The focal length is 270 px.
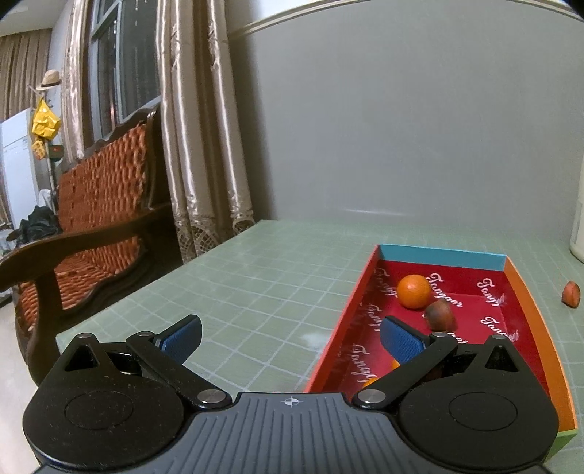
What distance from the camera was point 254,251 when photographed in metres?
0.488

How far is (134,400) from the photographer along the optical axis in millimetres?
52

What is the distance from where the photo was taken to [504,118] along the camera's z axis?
358mm

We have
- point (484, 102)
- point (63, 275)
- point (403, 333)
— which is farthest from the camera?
point (63, 275)

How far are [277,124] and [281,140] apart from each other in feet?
0.148

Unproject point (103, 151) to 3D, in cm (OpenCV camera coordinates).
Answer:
(-79.8, -42.8, 90.2)

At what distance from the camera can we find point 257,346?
0.253m

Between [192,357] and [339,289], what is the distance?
0.633 feet

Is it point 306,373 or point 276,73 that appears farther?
point 276,73

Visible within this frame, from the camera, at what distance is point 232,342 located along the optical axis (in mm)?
261

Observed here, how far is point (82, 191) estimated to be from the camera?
1.083 m

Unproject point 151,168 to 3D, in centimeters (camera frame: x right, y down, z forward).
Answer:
(-41.3, -24.7, 70.5)

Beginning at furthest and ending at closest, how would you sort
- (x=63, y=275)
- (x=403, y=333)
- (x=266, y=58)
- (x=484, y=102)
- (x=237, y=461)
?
1. (x=63, y=275)
2. (x=266, y=58)
3. (x=484, y=102)
4. (x=403, y=333)
5. (x=237, y=461)

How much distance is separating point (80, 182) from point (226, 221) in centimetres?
107.4

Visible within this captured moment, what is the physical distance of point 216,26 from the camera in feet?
1.632

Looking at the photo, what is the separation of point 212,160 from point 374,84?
1.403 ft

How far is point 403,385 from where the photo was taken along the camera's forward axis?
0.209 ft

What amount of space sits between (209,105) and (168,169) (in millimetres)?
195

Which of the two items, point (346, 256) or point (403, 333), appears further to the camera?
point (346, 256)

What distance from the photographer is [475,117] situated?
15.43 inches

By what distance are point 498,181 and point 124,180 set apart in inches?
40.79

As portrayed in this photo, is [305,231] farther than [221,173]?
No

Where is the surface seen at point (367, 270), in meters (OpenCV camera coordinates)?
(0.075, 0.018, 0.262)
